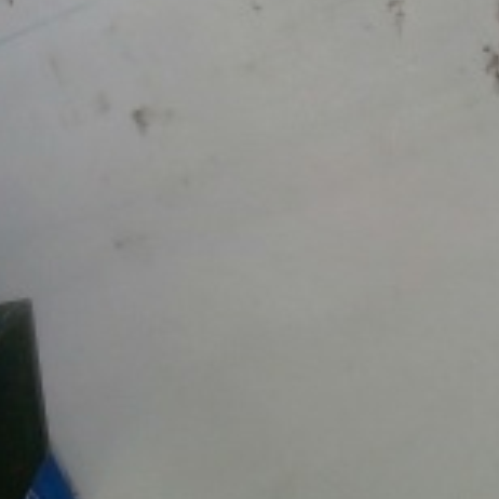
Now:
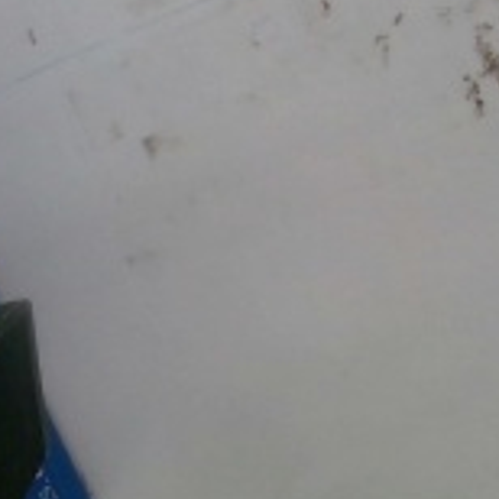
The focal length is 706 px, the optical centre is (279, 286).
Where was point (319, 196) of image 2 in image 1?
[324, 176]
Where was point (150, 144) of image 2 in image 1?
[141, 117]
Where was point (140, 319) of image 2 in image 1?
[130, 308]
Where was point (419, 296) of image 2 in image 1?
[431, 285]
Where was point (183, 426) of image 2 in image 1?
[175, 423]
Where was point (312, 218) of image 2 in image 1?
[317, 201]
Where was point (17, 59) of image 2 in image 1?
out of view
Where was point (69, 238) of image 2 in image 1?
[51, 219]
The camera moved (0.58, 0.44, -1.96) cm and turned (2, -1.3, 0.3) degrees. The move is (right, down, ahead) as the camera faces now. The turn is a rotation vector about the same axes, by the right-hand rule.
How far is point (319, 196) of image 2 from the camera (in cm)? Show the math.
Match in image 1: (324, 176)
Lens distortion: small
Corrected for the turn = (324, 176) rotated by (-2, 1.3, -0.3) degrees = (339, 201)
Parallax in x = 339 − 319 = 20 px
Pixels from centre = 339 − 279 = 60 px
Depth = (focal length × move right − pixels from centre × move ahead) / parallax = (706 × 0.58 − 60 × (-1.96)) / 20 = (409.48 − (-117.6)) / 20 = 527.08 / 20 = 26.4 cm
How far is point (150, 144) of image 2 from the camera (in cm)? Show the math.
Match in image 1: (141, 117)
Lens distortion: small
Corrected for the turn = (141, 117) rotated by (-2, 1.3, -0.3) degrees = (158, 144)
Parallax in x = 158 − 150 = 8 px, too small to triangulate
Depth ≈ 25.7 cm
